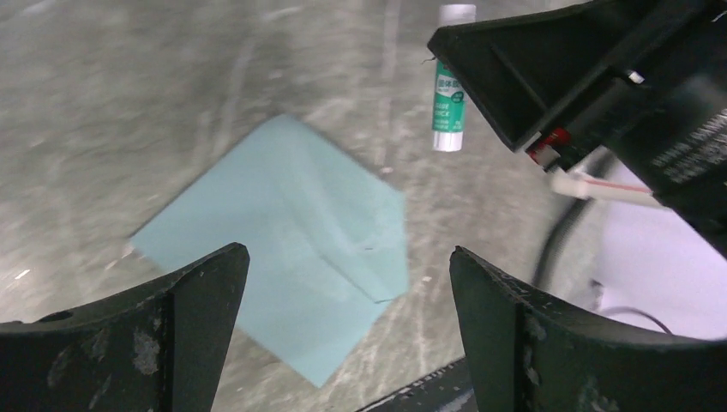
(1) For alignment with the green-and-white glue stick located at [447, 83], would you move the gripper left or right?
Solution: right
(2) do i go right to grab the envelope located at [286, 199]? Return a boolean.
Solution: false
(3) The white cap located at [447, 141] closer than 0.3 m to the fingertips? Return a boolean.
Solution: true
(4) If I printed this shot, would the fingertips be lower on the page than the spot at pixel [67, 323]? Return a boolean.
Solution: false
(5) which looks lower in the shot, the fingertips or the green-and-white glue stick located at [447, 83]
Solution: the fingertips
